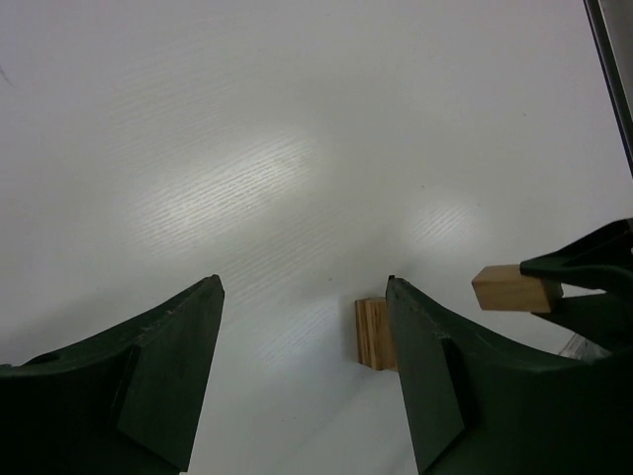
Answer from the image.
how far behind the table at column 246, row 148, depth-wise, is the point at column 486, row 186 in cm? Roughly is fine.
Answer:
15
is the point at column 609, row 141 further away than 30 centimeters from cam
True or false?
Answer:
True.
the depth at the point at column 14, row 130 in cm? Roughly is fine.
Answer:
24
What is the distance between the camera and the point at column 23, row 327 in cm? Roughly is fine.
Answer:
23
From where this photo was taken, how far away is the point at column 471, row 28 in cm? Roughly is fine.
Answer:
46
Estimate depth: the point at column 564, row 330. In cm, please. Roughly is fine.
Answer:
54
Let me know the depth of the point at column 415, row 23. In cm, please. Roughly is fine.
Answer:
41
